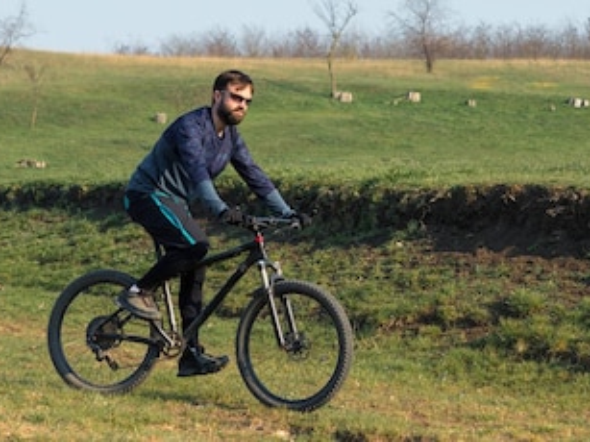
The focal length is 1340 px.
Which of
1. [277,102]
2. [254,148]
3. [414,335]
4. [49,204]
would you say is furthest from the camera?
[277,102]

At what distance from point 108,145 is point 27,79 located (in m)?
19.7

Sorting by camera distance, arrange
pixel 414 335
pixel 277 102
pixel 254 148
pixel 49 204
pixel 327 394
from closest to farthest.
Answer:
1. pixel 327 394
2. pixel 414 335
3. pixel 49 204
4. pixel 254 148
5. pixel 277 102

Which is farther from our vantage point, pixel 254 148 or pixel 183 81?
pixel 183 81

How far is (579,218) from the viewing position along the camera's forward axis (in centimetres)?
1306

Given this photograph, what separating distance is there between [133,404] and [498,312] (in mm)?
4269

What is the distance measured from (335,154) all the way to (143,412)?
92.1 feet

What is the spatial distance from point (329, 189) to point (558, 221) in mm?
3733

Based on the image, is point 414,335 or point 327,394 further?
point 414,335

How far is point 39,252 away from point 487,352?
8174mm

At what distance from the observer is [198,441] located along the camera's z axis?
732 cm

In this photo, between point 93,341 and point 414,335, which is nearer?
point 93,341

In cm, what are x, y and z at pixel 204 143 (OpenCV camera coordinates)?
(-54, -47, 808)

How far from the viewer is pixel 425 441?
293 inches

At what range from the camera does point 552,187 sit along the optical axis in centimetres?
1378

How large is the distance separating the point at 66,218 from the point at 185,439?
12061 millimetres

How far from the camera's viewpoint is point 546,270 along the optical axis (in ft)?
40.7

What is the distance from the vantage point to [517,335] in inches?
427

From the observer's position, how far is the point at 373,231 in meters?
14.9

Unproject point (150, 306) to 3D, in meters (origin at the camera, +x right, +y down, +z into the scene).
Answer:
(-0.93, 0.55, 8.65)

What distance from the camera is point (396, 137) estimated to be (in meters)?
39.5

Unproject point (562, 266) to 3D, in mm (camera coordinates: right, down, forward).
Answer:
(2479, 419, 12384)

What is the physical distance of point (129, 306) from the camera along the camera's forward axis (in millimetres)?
8625
